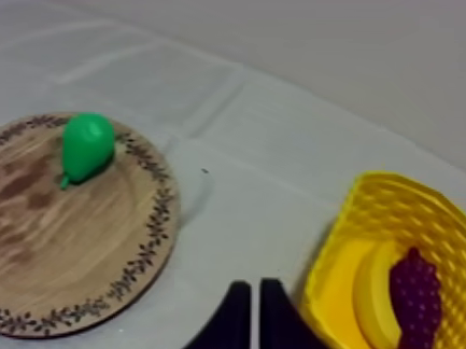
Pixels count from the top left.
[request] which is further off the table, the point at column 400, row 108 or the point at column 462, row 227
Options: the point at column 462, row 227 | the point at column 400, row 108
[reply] the point at column 462, row 227
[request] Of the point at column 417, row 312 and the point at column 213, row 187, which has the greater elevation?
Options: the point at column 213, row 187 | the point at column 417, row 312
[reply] the point at column 417, row 312
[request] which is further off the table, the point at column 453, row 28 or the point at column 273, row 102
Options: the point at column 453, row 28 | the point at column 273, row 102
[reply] the point at column 453, row 28
